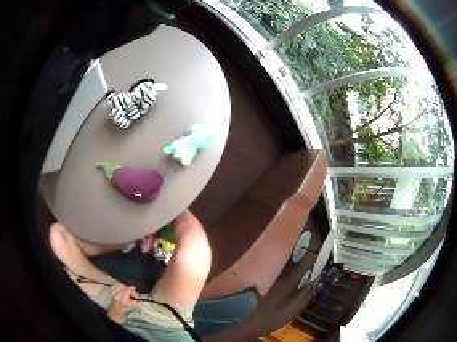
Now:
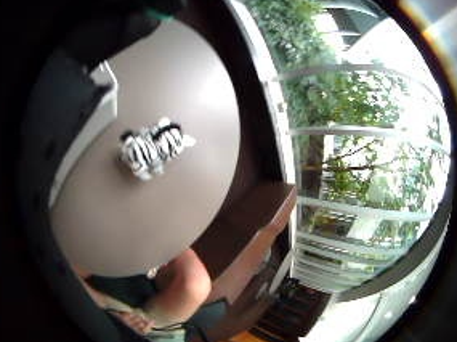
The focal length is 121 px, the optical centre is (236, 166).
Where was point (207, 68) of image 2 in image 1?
[183, 45]
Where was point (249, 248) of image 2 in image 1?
[274, 222]
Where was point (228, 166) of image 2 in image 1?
[222, 120]
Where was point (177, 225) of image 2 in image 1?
[172, 183]
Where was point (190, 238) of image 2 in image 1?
[189, 199]
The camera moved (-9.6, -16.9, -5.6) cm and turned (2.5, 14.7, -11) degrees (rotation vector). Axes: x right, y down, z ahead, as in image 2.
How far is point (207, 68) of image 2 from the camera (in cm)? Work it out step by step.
Match in image 1: (183, 45)
Lens distortion: too large to triangulate
Depth by eye: about 35.9 cm
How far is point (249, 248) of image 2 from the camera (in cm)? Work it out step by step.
Match in image 1: (274, 222)
Lens distortion: too large to triangulate
Depth by eye: about 68.5 cm
